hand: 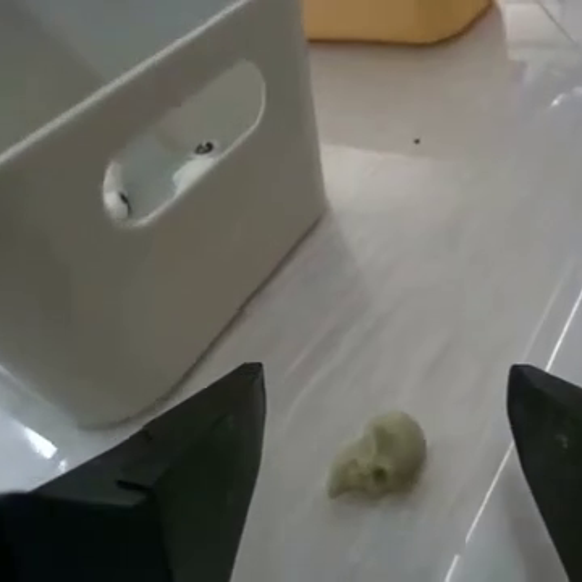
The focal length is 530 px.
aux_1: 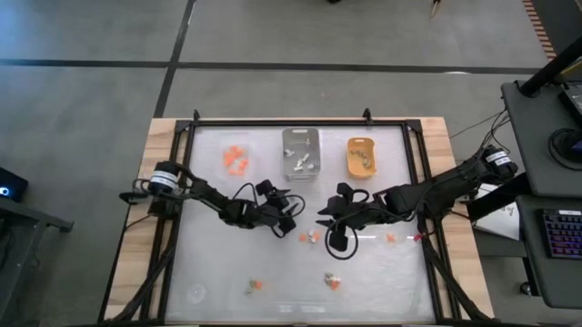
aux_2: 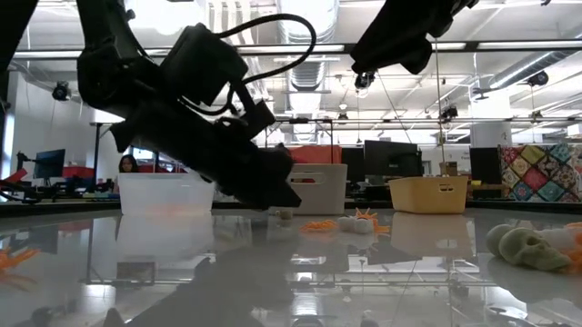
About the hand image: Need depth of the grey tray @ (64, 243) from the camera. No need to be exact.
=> 11 cm
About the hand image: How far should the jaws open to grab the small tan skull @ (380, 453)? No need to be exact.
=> 2 cm
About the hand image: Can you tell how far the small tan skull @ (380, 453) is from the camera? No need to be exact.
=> 12 cm
